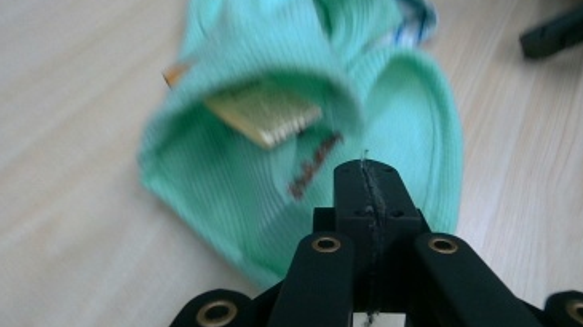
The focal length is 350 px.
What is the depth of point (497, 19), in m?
0.223
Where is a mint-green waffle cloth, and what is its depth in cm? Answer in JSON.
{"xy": [283, 31], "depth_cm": 12.5}
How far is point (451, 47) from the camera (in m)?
0.205
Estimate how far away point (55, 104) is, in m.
0.153
